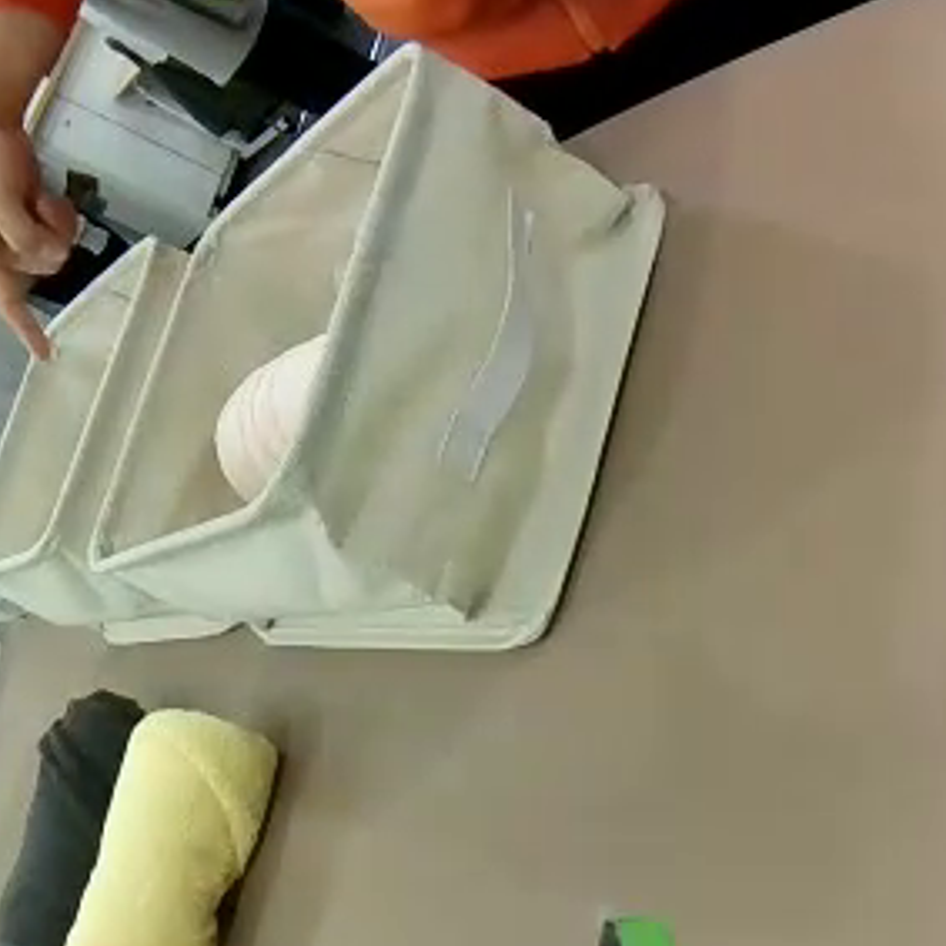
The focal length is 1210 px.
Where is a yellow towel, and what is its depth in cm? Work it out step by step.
Pixel: (192, 787)
Edge pixels: (85, 898), (217, 936)
Apparent size = √((217 - 85)² + (936 - 898)²) = 137 px
True size ≈ 7.1 cm
Depth = focal length × true size / apparent size = 1210 × 7.1 / 137 = 62.7 cm
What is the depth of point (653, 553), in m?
0.436
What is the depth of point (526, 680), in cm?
48.1
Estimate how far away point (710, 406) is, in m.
0.430
